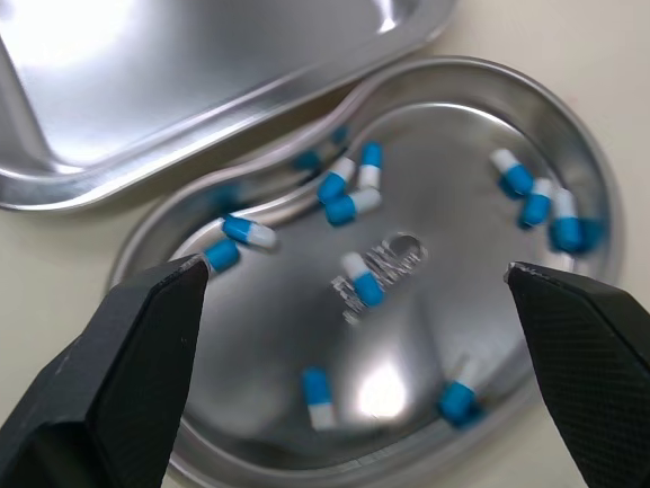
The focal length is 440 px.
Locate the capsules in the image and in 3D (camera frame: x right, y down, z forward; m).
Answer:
(362,278), at (0.013, 0.013, 0.158)

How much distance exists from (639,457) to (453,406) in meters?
0.080

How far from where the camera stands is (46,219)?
16.6 centimetres

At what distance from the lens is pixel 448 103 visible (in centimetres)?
17.9

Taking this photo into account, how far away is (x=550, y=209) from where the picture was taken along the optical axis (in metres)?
0.165

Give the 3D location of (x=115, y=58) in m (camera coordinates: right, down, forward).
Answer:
(-0.091, -0.081, 0.189)

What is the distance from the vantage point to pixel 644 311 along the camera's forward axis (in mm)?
71

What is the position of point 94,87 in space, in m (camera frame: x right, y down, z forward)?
(-0.098, -0.066, 0.184)

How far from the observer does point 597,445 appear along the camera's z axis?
0.070 m

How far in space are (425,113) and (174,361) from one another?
143mm

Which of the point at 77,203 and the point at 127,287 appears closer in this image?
the point at 127,287

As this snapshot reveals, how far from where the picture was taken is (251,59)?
7.47 inches

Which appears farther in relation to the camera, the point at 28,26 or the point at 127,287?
the point at 28,26

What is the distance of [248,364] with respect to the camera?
148mm

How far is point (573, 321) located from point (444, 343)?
79 millimetres

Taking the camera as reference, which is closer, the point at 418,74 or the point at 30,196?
the point at 30,196

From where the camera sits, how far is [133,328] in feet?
0.212

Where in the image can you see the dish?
(505, 340)

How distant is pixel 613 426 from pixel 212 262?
12.4cm
